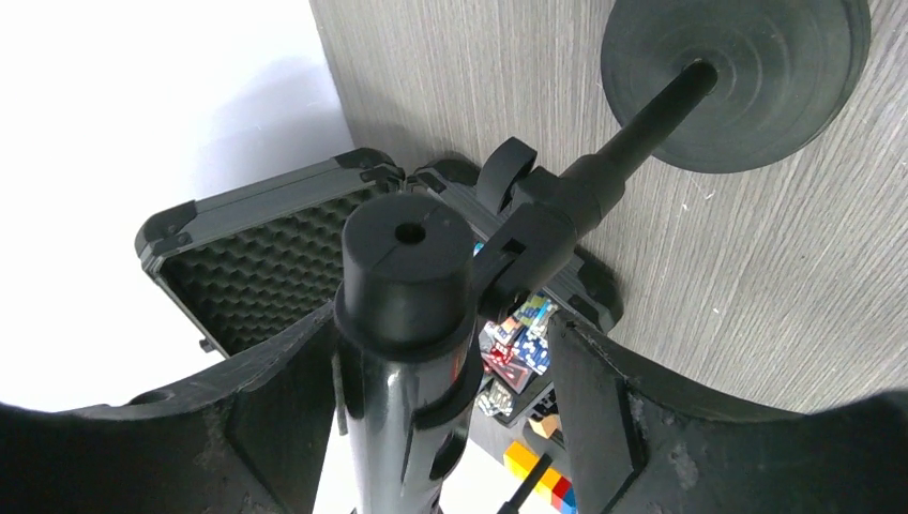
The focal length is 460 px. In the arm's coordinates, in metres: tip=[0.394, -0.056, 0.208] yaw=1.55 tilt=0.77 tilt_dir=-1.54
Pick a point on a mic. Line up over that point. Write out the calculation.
Mic: pixel (407, 262)
Going straight down, the gripper lands at: (714, 77)
Offset right in the image: about 0.013 m (measured in the arm's xy plane; from this camera angle, the point appears left of the landing spot)
Offset up in the image: about 0.058 m (measured in the arm's xy plane; from this camera angle, the point appears below the landing spot)
Image right, in the arm's axes = (cos(yaw), sin(yaw)) = (cos(1.55), sin(1.55)) = (0.021, 1.000)
Image up, in the arm's axes = (-sin(yaw), cos(yaw)) = (-1.000, 0.021)
Move = offset right * image right + offset up * image up = 0.013 * (0.021, 1.000) + 0.058 * (-1.000, 0.021) = (-0.058, 0.014) m
Target = tip + move = (0.394, -0.056) + (-0.058, 0.014) = (0.336, -0.042) m
Length of the move = sqrt((-0.058)^2 + 0.014^2) = 0.060 m
Lined up to begin with (within 0.02 m)? 0.060 >= 0.02, so no
